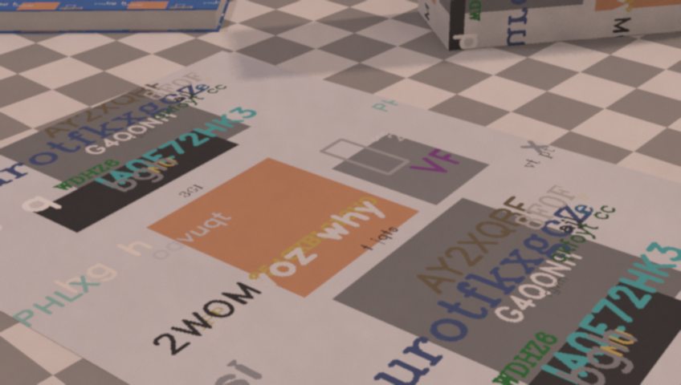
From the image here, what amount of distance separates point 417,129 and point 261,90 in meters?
0.084

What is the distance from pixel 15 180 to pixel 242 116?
0.103m

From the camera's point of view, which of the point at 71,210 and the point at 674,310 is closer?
the point at 674,310

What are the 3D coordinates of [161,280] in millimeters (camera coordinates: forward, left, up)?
(335, 60, -30)

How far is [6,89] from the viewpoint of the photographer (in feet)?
1.569

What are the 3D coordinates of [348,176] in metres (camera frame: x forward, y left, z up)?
(0.397, -0.003, 0.007)

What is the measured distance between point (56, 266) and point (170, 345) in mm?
64

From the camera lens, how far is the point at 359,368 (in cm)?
29.3

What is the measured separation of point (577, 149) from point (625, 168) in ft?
0.078

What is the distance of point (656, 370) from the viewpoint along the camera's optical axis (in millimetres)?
291

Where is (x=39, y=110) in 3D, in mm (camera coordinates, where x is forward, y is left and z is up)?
(457, 138, 38)

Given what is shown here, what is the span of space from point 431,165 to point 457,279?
0.082 meters

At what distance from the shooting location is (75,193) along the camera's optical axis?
387mm

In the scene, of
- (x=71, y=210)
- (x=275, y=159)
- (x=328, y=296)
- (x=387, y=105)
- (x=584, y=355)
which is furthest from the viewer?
(x=387, y=105)

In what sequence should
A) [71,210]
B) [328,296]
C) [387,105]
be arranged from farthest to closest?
1. [387,105]
2. [71,210]
3. [328,296]

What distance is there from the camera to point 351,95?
1.530ft

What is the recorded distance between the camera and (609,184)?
388mm

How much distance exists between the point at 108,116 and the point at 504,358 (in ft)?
0.763

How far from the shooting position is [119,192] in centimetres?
38.8

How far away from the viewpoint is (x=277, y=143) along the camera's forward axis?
423mm

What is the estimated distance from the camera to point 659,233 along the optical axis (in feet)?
1.170

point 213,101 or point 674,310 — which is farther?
point 213,101

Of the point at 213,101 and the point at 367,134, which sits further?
the point at 213,101
